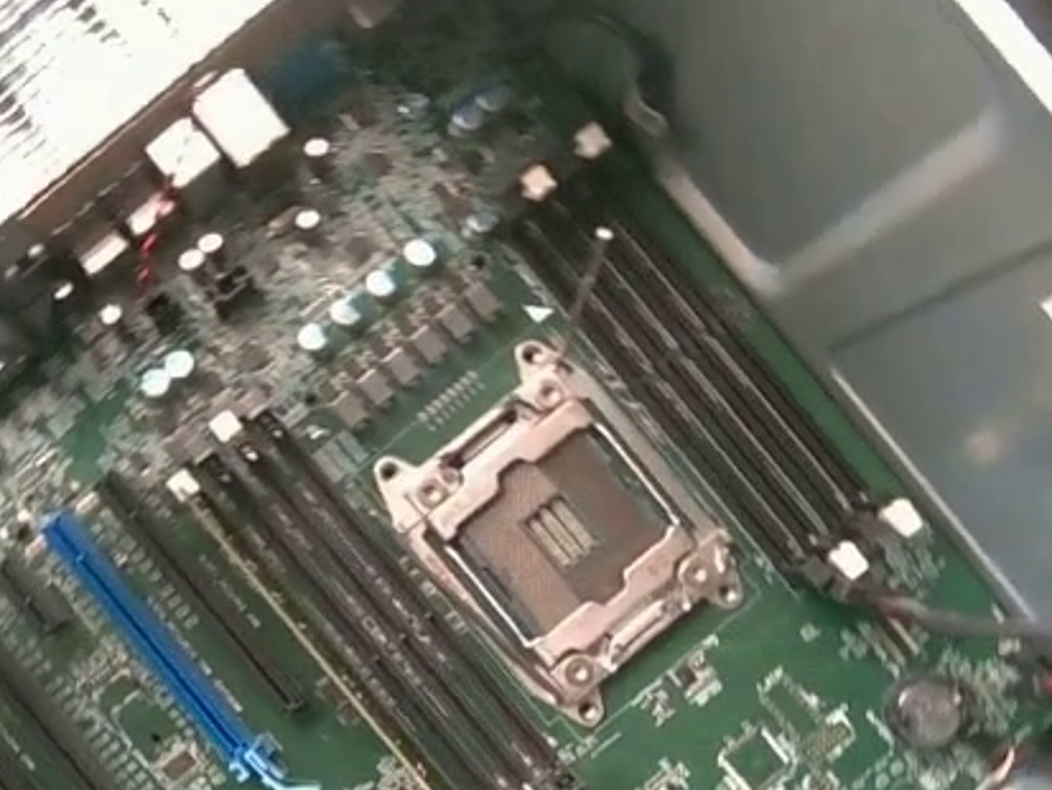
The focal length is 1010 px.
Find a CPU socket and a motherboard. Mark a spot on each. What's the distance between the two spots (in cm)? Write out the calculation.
CPU socket: pixel (548, 518), depth ≈ 30.6 cm
Motherboard: pixel (419, 508), depth ≈ 30.2 cm
Difference in the image plane ≈ 4.0 cm
Depth difference = 30.6 - 30.2 = 0.4 cm
Straight-line distance = sqrt(difference in the image plane^2 + depth difference^2) = sqrt(4.0^2 + 0.4^2) = 4.0 cm
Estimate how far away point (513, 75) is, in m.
0.309
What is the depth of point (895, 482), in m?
0.307
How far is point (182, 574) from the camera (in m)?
0.298
